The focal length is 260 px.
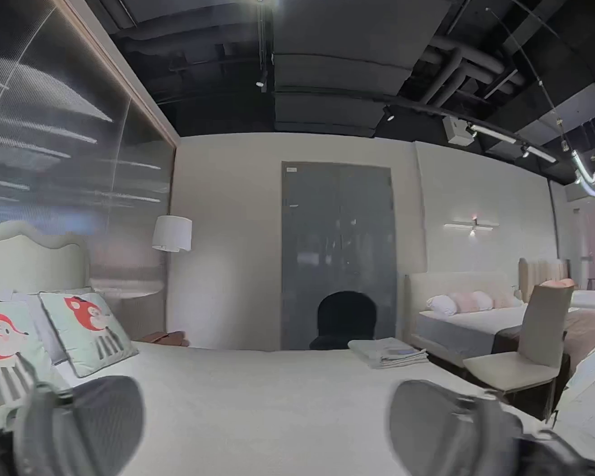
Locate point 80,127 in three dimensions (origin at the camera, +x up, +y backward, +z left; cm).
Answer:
(82.3, -123.3, 145.2)

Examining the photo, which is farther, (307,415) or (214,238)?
(214,238)

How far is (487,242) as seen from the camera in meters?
3.256

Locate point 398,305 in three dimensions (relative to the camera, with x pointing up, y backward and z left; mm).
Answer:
(-813, -3011, -1284)

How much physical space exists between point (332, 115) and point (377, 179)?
99.6 cm

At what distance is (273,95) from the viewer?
253.1 centimetres

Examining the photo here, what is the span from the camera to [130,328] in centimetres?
184.2

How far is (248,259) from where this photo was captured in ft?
9.614

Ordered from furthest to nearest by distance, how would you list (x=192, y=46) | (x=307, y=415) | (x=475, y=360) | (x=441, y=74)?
(x=441, y=74) → (x=192, y=46) → (x=475, y=360) → (x=307, y=415)

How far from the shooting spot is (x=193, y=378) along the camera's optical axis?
84.0cm

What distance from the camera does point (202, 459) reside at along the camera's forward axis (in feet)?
1.258

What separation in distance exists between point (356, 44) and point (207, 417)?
2602 millimetres

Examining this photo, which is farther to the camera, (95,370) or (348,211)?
(348,211)

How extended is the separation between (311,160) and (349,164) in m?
0.504

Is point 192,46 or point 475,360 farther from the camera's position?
point 192,46

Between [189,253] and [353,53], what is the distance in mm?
2743

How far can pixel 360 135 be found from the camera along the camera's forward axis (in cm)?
327.6

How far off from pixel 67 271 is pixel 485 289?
14.226ft

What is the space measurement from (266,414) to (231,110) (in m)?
3.597

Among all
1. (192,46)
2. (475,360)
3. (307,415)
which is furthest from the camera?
(192,46)

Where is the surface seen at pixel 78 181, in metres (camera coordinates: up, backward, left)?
(0.427, -1.272, 1.438)

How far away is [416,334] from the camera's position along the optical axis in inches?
105.47

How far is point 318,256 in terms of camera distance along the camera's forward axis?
303.0 centimetres
